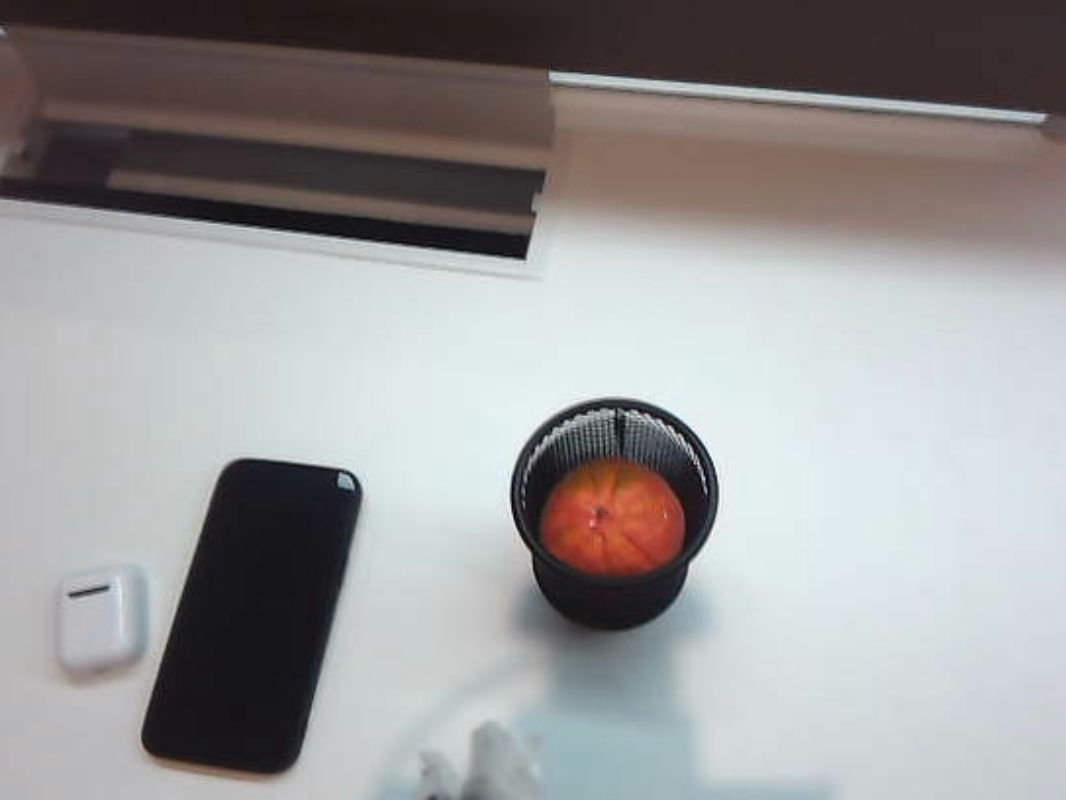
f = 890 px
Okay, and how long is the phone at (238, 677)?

about 163 mm

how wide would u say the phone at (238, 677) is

about 84 mm

